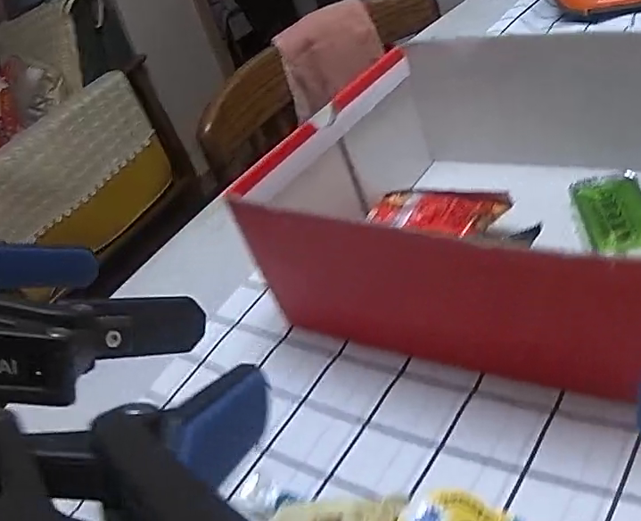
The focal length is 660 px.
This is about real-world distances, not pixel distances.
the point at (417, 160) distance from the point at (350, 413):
24.2 centimeters
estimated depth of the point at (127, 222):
210.5 centimeters
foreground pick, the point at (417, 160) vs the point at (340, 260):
The point at (340, 260)
